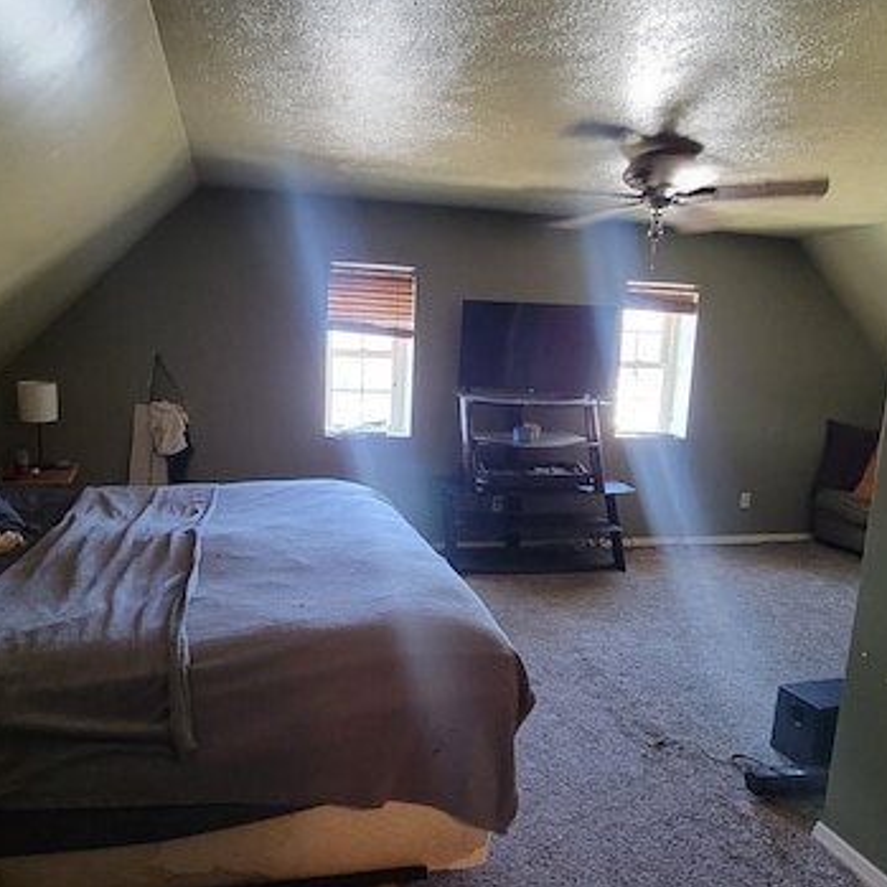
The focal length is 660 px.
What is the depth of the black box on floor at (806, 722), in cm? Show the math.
Edges: (807, 680), (807, 767)
Real span ≈ 28.7 cm
Span in the image = 767 - 680 = 87 px
Distance from the camera = focal length · real span / span in the image = 660 · 28.7 / 87 = 217.7 cm
